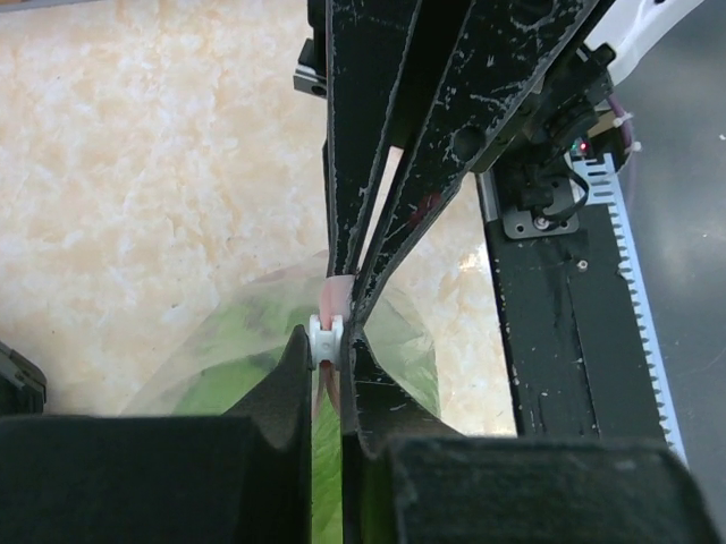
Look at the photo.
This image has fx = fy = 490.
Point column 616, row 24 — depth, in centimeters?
33.3 cm

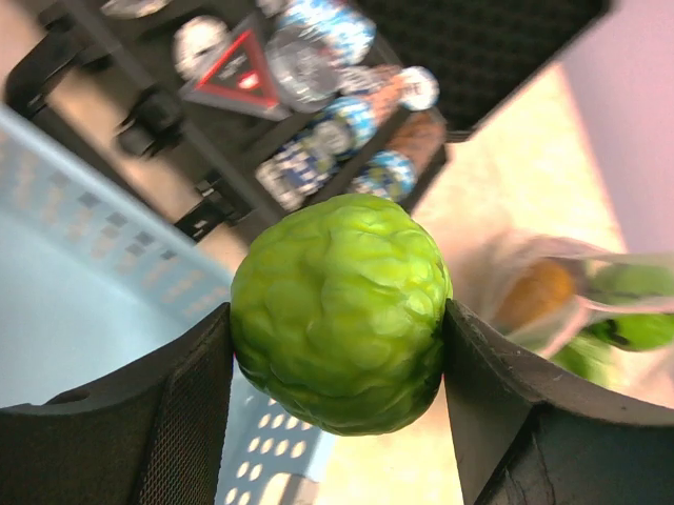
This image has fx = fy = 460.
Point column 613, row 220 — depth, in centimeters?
73.2 cm

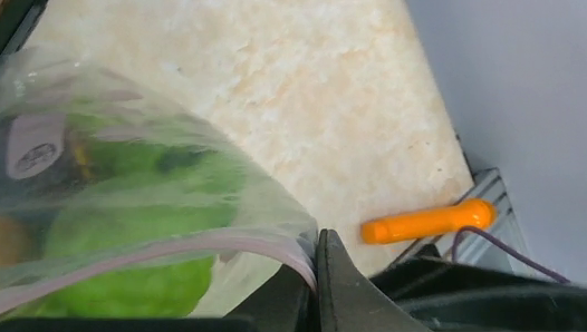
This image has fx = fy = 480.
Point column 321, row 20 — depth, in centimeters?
58.3 cm

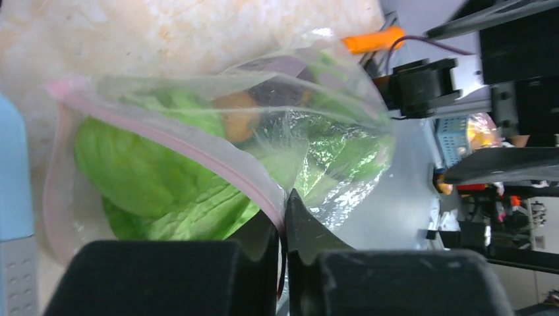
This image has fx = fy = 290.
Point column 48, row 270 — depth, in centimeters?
19.1 cm

